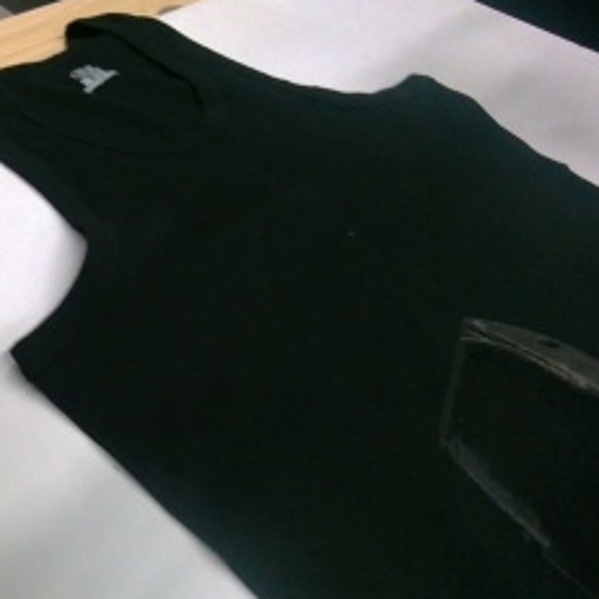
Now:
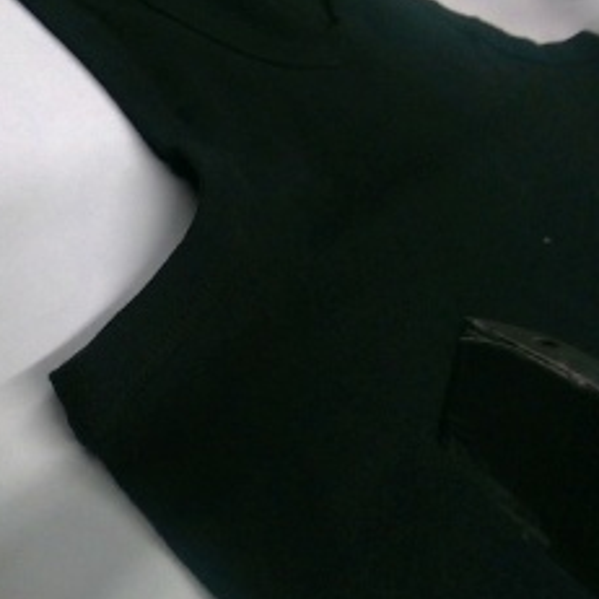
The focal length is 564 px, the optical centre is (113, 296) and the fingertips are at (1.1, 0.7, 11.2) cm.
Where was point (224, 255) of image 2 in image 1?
[104, 280]
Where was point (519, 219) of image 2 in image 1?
[329, 223]
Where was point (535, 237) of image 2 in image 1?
[341, 233]
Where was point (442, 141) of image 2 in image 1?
[273, 181]
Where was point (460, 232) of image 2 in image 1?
[278, 239]
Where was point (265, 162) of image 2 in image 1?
[139, 221]
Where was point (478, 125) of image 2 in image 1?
[306, 165]
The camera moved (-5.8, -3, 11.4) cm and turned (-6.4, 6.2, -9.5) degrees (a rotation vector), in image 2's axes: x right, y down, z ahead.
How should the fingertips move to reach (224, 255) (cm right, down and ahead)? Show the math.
Match in image 1: (104, 280)
Lens distortion: small
Without the rotation = (104, 280) rotated by (6.4, -6.2, 9.5) degrees = (51, 210)
Disparity in x = 51 − 224 = -173 px
Pixels from centre = 51 − 113 = -62 px
Depth = (focal length × move right − pixels from centre × move ahead) / disparity = (564 × (-5.8) − (-62) × 11.4) / (-173) = (-3271.2 − (-706.8)) / (-173) = -2564.4 / (-173) = 14.8 cm
Right of the camera = (x − centre x) × depth / focal length = (224 − 113) × 14.8 / 564 = 2.9 cm
Down from the camera = (y − centre y) × depth / focal length = (255 − 296) × 14.8 / 564 = -1.1 cm
From the fingertips = (right, down, depth) − fingertips = (2.9, -1.1, 14.8) − (1.1, 0.7, 11.2) = (1.8, -1.8, 3.6) cm
Between the fingers? no
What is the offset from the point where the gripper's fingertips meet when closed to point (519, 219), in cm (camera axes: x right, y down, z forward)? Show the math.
Match in image 1: (329, 223)
Lens distortion: small
Without the rotation = (329, 223) rotated by (6.4, -6.2, 9.5) degrees = (279, 193)
Disparity in x = 279 − 519 = -240 px
Pixels from centre = 279 − 113 = 166 px
Depth = (focal length × move right − pixels from centre × move ahead) / disparity = (564 × (-5.8) − 166 × 11.4) / (-240) = (-3271.2 − 1892.4) / (-240) = -5163.6 / (-240) = 21.5 cm
Right of the camera ≈ 15.7 cm
Down from the camera ≈ -3.0 cm
From the fingertips = (right, down, depth) − fingertips = (15.7, -3.0, 21.5) − (1.1, 0.7, 11.2) = (14.6, -3.7, 10.3) cm
Between the fingers? no
